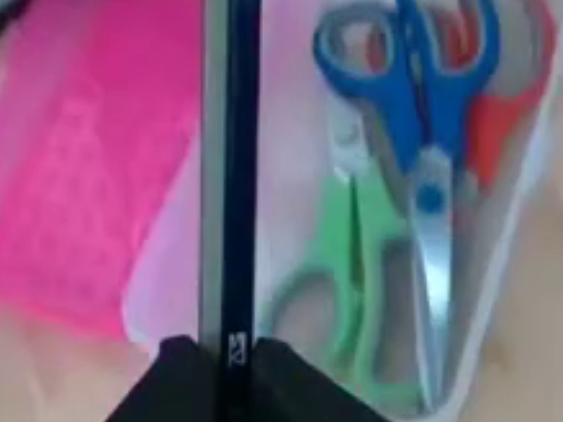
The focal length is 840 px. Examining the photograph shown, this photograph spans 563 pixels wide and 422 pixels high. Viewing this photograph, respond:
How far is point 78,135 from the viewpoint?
415 mm

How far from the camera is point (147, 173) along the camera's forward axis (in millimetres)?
391

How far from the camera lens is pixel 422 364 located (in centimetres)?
30.0

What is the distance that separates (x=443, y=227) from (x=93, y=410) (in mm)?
162

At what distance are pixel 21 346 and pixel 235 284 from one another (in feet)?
0.990

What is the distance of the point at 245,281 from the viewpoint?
0.102 meters

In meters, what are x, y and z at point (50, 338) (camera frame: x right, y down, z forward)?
(-0.107, 0.059, 0.372)

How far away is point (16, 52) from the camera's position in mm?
427

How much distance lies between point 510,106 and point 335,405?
0.892ft

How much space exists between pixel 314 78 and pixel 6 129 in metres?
0.160

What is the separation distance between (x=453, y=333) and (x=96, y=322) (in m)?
0.150

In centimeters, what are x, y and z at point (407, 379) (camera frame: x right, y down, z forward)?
(4.4, 6.0, 30.7)

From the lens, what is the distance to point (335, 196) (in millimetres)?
346

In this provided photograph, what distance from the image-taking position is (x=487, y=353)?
313 millimetres

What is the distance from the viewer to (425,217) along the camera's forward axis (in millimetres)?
326

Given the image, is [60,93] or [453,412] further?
[60,93]

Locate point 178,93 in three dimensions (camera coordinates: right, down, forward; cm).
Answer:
(-5.2, -5.7, 40.8)

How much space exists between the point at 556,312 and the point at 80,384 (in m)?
0.193

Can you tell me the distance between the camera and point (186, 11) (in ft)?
1.416
